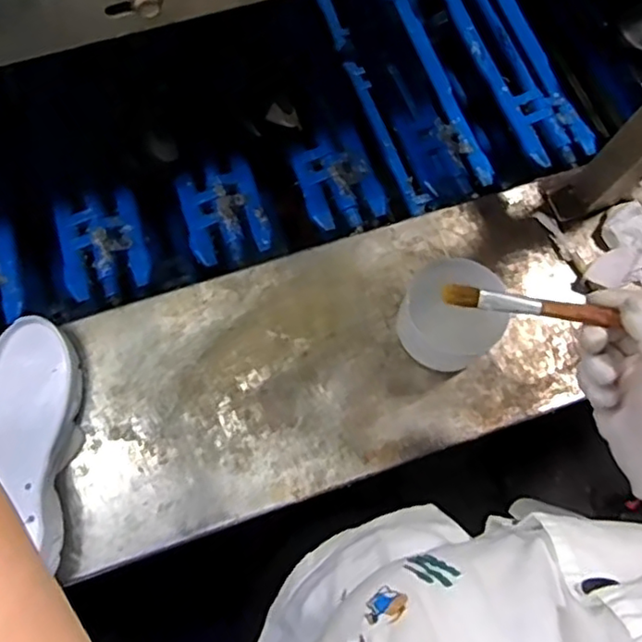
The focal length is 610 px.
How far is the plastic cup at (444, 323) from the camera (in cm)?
59.1
